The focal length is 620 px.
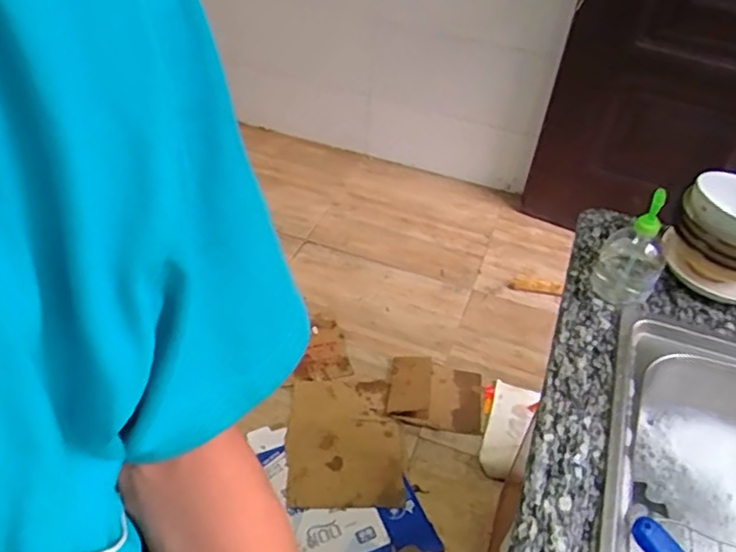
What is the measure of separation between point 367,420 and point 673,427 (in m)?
0.841

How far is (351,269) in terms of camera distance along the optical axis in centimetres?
200.2

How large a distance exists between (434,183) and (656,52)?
0.863 metres

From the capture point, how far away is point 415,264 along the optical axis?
80.44 inches

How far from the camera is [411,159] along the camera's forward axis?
2.383m

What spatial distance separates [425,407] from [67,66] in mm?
1496

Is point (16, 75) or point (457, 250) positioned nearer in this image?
point (16, 75)

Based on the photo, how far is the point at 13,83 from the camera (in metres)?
0.175

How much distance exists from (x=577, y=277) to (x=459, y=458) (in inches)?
29.40

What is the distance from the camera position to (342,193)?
230.1 centimetres

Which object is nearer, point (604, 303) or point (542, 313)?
point (604, 303)

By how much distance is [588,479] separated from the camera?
2.264 ft

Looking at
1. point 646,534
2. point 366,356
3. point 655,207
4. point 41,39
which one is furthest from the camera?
point 366,356

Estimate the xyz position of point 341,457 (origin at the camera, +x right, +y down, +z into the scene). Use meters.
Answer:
(-0.065, 0.443, 1.513)

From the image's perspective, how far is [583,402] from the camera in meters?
0.764

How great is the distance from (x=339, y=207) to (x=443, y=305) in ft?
1.895

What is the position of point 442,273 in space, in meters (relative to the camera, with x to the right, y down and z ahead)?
(0.240, -0.007, 2.000)

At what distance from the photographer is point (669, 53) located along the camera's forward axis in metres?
1.695

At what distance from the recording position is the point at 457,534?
140.5 cm

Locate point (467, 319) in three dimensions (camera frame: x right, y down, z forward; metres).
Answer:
(0.302, 0.131, 1.874)

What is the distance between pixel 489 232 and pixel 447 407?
78.7 cm

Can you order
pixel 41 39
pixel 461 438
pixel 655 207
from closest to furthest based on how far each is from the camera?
pixel 41 39
pixel 655 207
pixel 461 438

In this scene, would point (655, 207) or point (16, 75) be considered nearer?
point (16, 75)
